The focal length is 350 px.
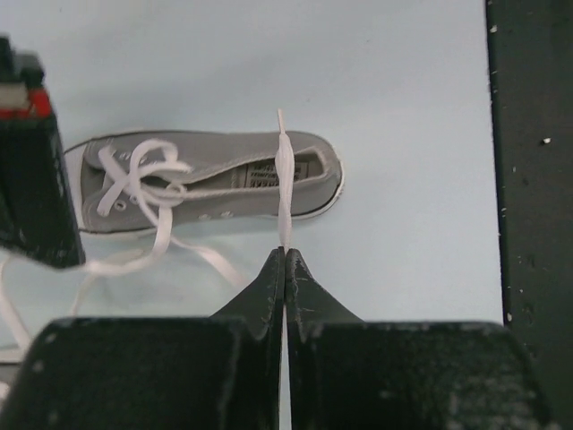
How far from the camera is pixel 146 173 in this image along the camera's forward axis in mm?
226

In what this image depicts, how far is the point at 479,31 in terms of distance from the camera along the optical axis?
258 mm

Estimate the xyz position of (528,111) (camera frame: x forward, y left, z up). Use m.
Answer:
(0.249, -0.172, 0.076)

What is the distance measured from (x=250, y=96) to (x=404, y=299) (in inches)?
8.00

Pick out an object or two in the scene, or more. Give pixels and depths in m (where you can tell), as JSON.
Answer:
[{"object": "shoe", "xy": [216, 184], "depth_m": 0.226}, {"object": "white lace", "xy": [285, 192]}]

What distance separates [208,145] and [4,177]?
5.01 inches

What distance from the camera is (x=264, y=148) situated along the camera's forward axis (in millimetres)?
232

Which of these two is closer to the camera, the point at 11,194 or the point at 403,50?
the point at 11,194

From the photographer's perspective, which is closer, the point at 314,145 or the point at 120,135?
the point at 314,145

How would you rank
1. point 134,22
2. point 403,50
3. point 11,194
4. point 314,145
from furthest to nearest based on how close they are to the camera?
1. point 134,22
2. point 403,50
3. point 314,145
4. point 11,194

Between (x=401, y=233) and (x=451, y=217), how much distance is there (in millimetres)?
38

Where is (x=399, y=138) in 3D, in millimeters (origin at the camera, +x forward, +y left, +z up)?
(267, -84, 61)

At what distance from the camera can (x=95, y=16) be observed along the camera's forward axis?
12.46 inches

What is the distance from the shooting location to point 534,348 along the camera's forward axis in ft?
0.813

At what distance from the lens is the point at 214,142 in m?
0.244

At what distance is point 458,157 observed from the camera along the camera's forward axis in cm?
25.9

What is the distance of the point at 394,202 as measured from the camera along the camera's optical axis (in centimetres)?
26.7

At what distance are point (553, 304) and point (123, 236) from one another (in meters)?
0.331
